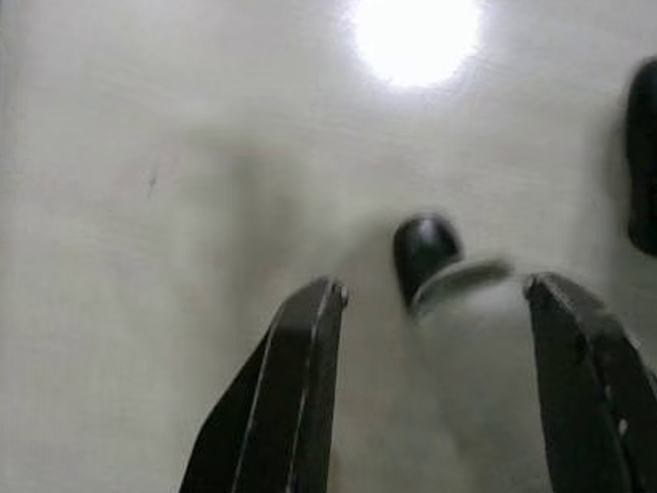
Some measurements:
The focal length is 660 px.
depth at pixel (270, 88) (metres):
0.615
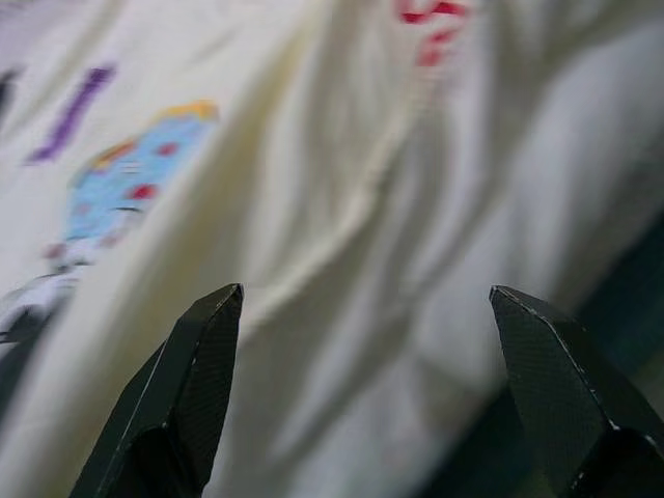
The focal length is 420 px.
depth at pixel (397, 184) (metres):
0.164
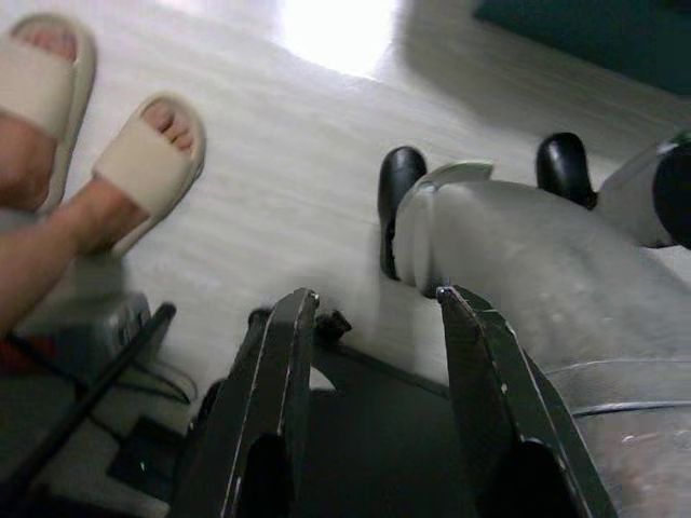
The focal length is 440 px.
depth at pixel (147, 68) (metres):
0.590
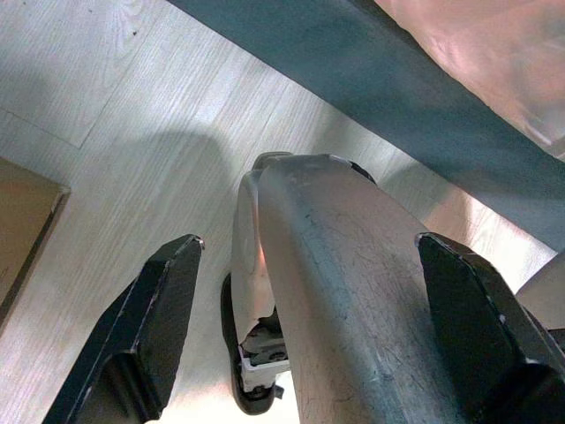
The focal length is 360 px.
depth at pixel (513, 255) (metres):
0.676
